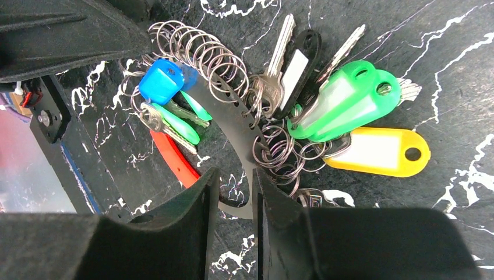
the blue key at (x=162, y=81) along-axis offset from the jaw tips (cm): 5
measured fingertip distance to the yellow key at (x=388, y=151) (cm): 8
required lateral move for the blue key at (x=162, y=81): left
